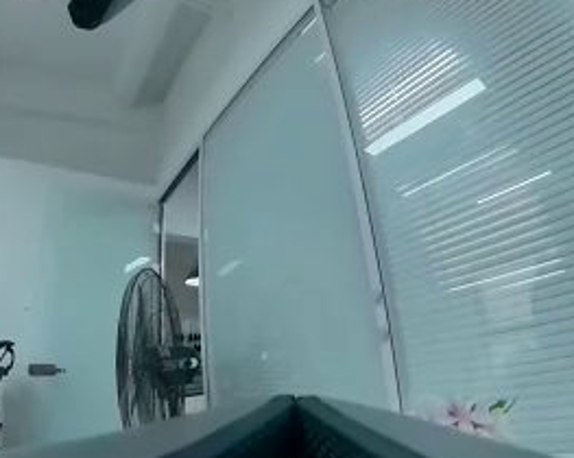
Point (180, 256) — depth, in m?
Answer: 2.31 m
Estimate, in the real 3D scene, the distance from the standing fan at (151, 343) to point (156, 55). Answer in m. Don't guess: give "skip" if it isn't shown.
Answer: 2.33 m
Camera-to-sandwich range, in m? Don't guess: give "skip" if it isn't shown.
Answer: skip
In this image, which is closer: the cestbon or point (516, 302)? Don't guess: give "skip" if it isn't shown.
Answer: skip
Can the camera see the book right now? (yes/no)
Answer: no
